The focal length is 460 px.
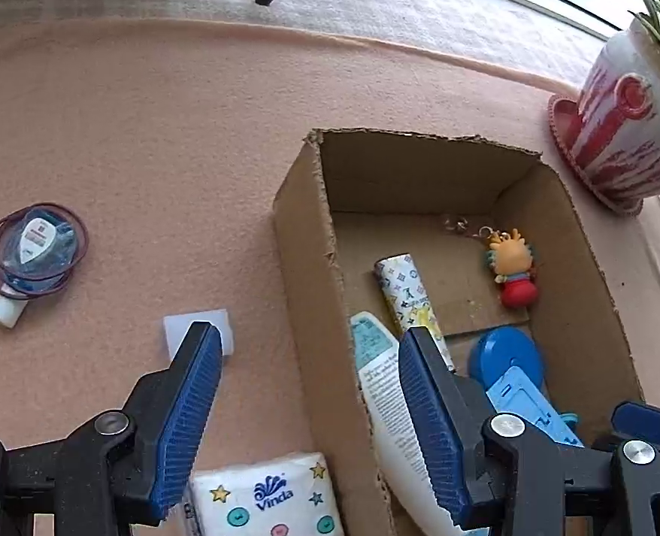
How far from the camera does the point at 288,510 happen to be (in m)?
0.161

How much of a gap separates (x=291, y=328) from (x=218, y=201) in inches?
3.01

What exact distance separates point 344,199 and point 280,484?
5.90 inches

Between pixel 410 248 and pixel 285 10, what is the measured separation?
0.742ft

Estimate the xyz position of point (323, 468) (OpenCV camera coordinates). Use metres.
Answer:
(-0.002, 0.082, 0.176)

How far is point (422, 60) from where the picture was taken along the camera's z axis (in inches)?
14.58

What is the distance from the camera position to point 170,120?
0.246 meters

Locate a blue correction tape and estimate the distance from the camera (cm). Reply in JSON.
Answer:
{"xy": [32, 249], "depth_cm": 17.1}

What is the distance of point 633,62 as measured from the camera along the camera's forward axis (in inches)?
11.69

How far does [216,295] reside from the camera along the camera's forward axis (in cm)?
21.7

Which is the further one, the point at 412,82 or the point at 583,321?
the point at 412,82

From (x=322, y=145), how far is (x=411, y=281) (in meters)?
0.084

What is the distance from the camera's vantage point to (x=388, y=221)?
26.9 centimetres

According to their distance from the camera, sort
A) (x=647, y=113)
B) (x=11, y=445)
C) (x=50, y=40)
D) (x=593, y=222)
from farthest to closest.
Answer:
1. (x=593, y=222)
2. (x=647, y=113)
3. (x=50, y=40)
4. (x=11, y=445)

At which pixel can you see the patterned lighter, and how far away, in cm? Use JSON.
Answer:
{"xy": [407, 292], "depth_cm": 23.4}

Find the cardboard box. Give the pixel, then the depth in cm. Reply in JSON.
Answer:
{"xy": [302, 240], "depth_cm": 20.0}

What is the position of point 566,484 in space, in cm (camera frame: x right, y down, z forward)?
(4.2, 4.0, 6.9)

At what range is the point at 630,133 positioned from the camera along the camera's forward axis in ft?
1.048

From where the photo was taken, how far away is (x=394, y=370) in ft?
0.663

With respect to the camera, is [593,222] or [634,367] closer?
[634,367]

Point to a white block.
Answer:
(180, 325)
